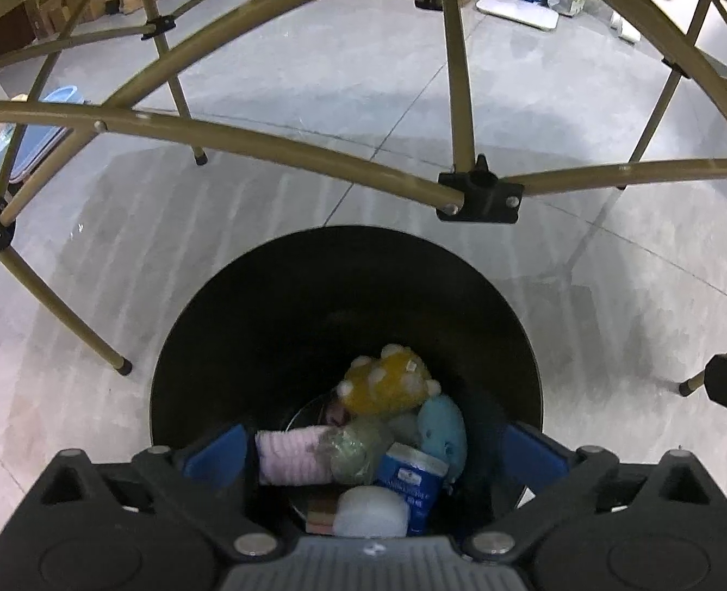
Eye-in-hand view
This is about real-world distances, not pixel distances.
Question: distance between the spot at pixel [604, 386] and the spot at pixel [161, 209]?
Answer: 0.765 metres

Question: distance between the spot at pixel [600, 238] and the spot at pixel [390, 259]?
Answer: 0.512 metres

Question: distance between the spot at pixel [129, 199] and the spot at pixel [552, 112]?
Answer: 0.925 metres

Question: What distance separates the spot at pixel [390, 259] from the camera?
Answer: 0.271 metres

